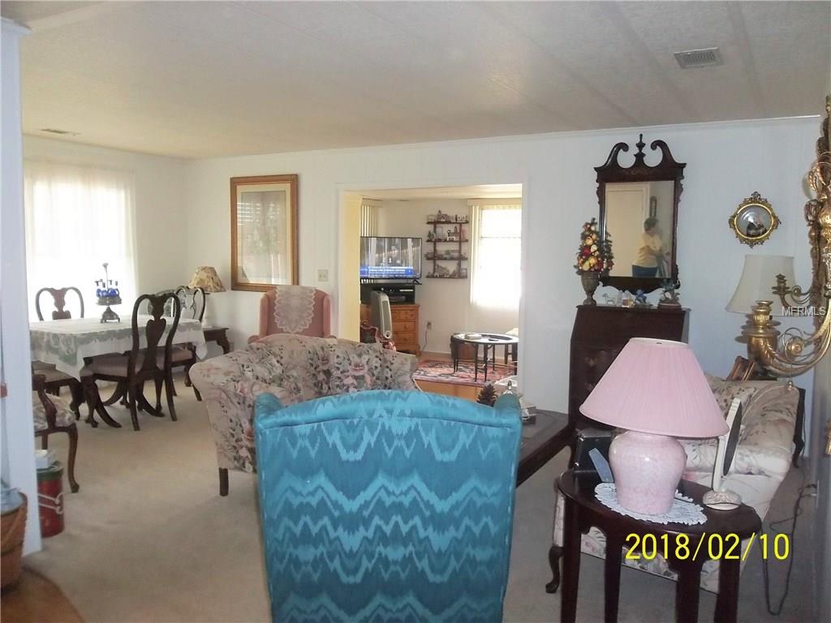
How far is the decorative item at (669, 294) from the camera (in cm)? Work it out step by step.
Opposite edges: (669, 280), (669, 308)
Physical size: about 20.6 cm
Size in pixels = 308 - 280 = 28 px
Focal length: about 650 px
Distance = focal length * physical size / size in pixels = 650 * 20.6 / 28 = 478.2 cm
